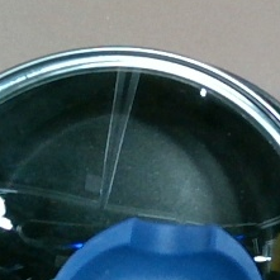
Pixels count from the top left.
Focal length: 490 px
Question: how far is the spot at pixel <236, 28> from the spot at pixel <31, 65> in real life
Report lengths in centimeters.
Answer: 13.6 cm

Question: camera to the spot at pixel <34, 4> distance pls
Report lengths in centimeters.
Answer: 26.9 cm

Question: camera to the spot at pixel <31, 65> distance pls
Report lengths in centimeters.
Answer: 18.4 cm

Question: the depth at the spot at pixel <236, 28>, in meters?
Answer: 0.275 m

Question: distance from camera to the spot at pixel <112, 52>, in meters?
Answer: 0.189 m

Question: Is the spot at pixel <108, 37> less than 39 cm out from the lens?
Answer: yes

